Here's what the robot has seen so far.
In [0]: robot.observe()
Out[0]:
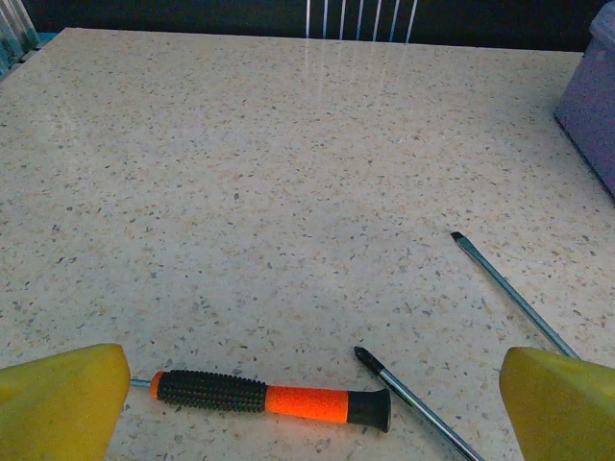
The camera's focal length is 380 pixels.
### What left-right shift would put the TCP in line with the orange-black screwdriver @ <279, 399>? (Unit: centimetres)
1.3 cm to the left

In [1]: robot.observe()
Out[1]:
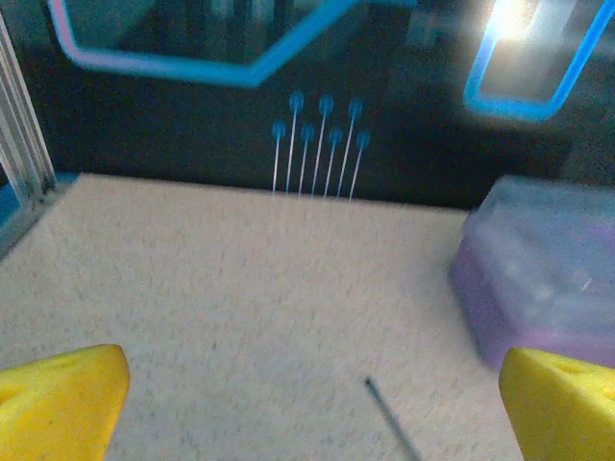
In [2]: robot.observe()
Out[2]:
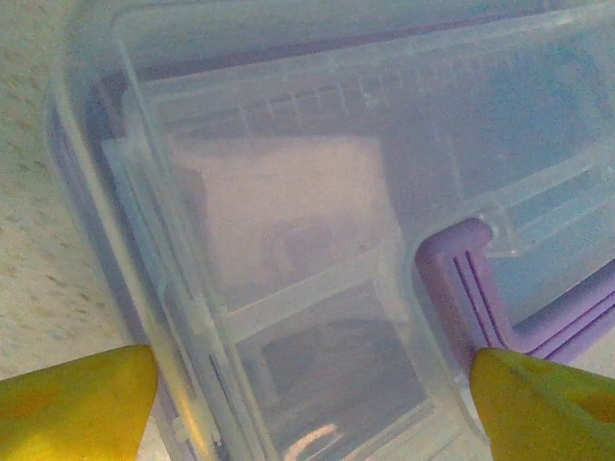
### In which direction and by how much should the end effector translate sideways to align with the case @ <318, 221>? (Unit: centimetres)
0.2 cm to the right

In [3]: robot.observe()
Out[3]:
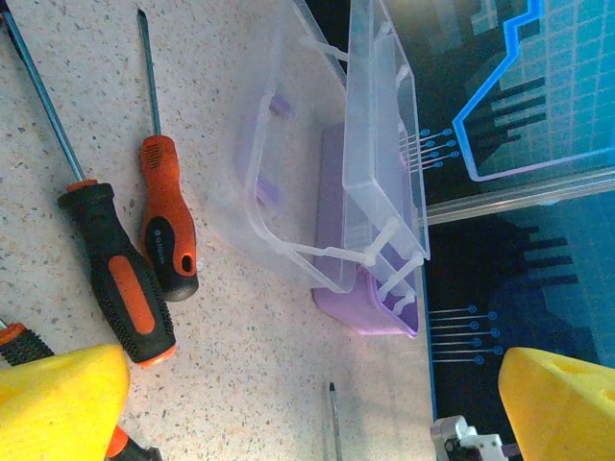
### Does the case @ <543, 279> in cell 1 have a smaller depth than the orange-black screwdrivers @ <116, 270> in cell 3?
no

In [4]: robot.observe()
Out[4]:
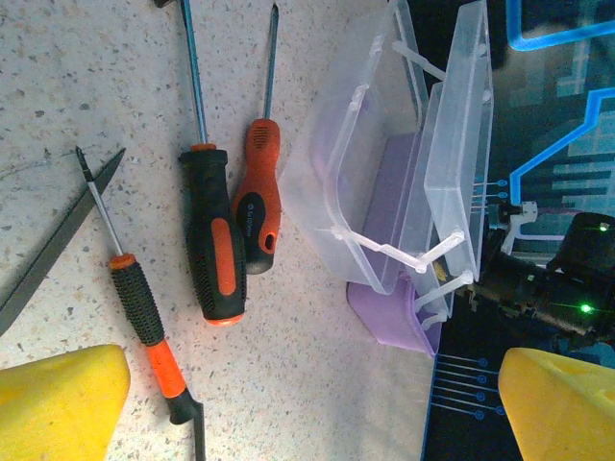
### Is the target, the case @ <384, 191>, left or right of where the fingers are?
right

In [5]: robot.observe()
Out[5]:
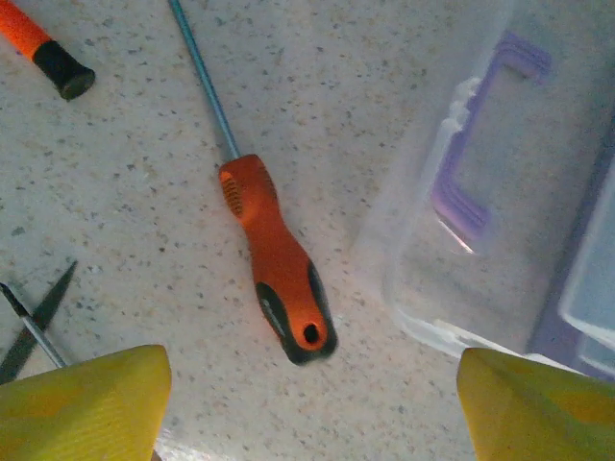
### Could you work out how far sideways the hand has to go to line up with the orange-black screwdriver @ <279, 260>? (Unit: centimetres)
1.5 cm to the left

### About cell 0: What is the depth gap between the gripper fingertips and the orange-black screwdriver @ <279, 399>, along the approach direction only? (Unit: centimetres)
3.1 cm

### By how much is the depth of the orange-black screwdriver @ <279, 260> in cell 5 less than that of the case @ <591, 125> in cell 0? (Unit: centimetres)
9.8 cm

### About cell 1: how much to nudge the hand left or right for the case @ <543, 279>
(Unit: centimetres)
18.0 cm to the right

